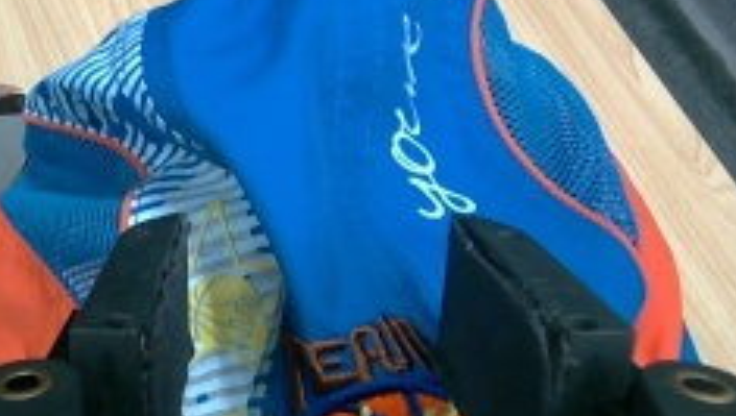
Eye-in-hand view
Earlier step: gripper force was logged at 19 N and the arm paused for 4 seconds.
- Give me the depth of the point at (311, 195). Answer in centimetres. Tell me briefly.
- 12.0 centimetres from the camera.
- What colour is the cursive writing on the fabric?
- The cursive writing is white.
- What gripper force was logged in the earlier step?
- 19 N
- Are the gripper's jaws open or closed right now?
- They are open.
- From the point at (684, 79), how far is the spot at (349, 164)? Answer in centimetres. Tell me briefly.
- ~145.8 centimetres
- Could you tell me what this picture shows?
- Two black gripper jaws are held apart over a blue fabric item with orange trim, mesh panels, a striped section and stitched lettering, lying on a light wood-grain surface.
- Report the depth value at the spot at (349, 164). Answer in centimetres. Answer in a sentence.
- Its depth is about 13.2 centimetres.
